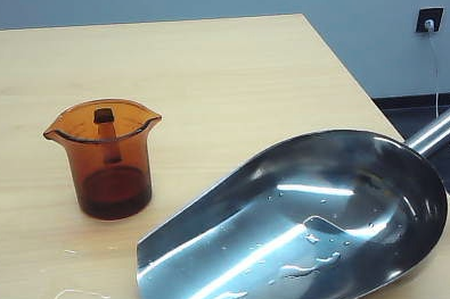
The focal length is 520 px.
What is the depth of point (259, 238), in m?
0.293
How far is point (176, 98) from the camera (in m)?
0.488
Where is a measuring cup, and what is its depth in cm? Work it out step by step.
Pixel: (112, 174)
Opposite edges: (90, 215), (105, 99)
Size in the image = sqrt((105 - 90)**2 + (215 - 99)**2) = 117 px
Physical size ~ 7.8 cm
Depth = focal length * physical size / size in the image = 520 * 7.8 / 117 = 34.7 cm
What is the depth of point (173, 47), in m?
0.600
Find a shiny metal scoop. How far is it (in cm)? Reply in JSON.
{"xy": [329, 214], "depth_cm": 30.6}
